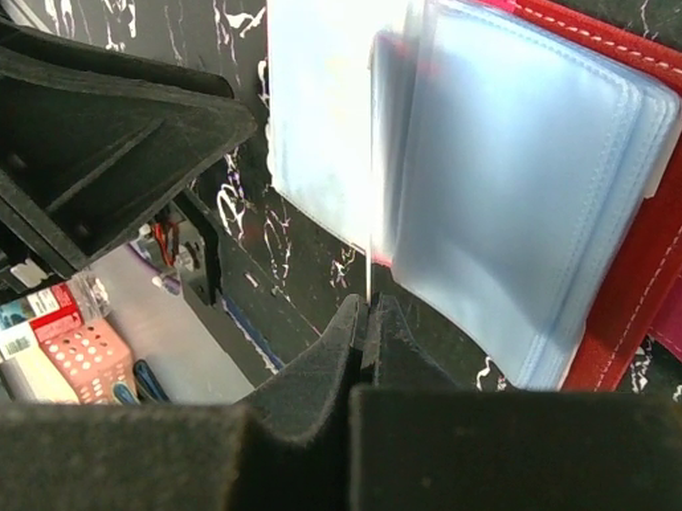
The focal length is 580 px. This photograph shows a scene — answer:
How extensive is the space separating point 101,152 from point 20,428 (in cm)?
18.4

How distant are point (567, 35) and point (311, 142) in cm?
10.3

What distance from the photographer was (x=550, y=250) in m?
0.13

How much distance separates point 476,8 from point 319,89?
70 mm

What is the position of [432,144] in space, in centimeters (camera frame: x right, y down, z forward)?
(2.5, -3.1, 15.6)

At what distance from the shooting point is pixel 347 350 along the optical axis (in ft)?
0.33

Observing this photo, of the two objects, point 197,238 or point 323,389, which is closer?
point 323,389

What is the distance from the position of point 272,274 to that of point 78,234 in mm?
115

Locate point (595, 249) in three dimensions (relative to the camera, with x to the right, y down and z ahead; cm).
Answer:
(5.7, -0.1, 12.3)

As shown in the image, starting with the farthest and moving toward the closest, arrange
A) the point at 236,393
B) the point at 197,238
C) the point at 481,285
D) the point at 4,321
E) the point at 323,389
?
the point at 4,321
the point at 236,393
the point at 197,238
the point at 481,285
the point at 323,389

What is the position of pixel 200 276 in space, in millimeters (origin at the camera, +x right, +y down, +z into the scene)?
(-91, 13, 390)

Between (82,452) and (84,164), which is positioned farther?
(84,164)

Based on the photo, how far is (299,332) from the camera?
0.31 m

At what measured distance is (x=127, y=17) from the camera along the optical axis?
327 mm

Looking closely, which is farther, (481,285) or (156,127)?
(156,127)

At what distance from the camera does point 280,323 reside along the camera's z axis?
327mm

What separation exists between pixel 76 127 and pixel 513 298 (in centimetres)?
14.8

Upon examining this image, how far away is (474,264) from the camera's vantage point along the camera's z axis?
160 millimetres

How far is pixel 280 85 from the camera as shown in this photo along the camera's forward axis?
0.20 m

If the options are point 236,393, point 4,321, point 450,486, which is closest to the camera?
point 450,486

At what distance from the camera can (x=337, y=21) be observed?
16.7cm

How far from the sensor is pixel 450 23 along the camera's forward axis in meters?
0.13

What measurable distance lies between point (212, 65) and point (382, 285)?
0.13 metres
